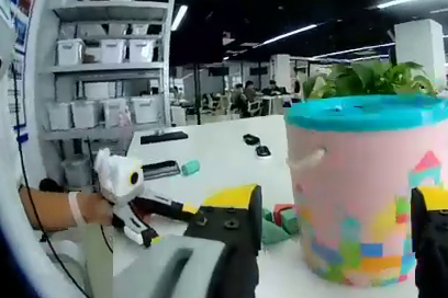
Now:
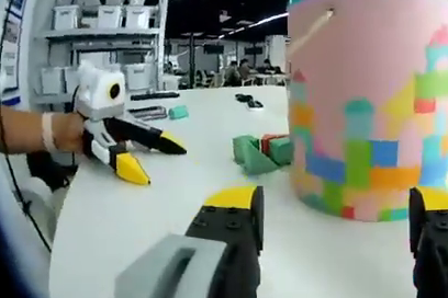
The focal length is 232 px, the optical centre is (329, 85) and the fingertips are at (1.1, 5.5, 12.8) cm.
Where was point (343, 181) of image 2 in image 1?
[341, 263]
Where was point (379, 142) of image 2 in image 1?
[367, 244]
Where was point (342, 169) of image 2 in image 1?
[339, 256]
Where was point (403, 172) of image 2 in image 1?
[389, 259]
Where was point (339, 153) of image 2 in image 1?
[336, 247]
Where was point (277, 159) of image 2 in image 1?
[288, 228]
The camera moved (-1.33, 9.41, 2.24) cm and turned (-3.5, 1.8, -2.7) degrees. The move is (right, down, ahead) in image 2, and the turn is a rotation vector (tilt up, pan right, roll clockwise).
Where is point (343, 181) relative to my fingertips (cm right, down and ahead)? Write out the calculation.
Same point in image 1: (341, 263)
Lens distortion: too large to triangulate
Depth by eye ≈ 17.2 cm
Right of the camera ≈ 1.1 cm
Down from the camera ≈ 7.6 cm
Offset = (right, down, depth) - fingertips = (1.1, 7.6, 17.2) - (1.1, 5.5, 12.8) = (0.0, 2.1, 4.4) cm
Between the fingers? no
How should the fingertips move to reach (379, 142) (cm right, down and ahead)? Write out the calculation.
Same point in image 1: (367, 244)
Lens distortion: too large to triangulate
Depth by eye ≈ 16.2 cm
Right of the camera ≈ 3.6 cm
Down from the camera ≈ 4.2 cm
Offset = (right, down, depth) - fingertips = (3.6, 4.2, 16.2) - (1.1, 5.5, 12.8) = (2.5, -1.3, 3.4) cm
Between the fingers? no
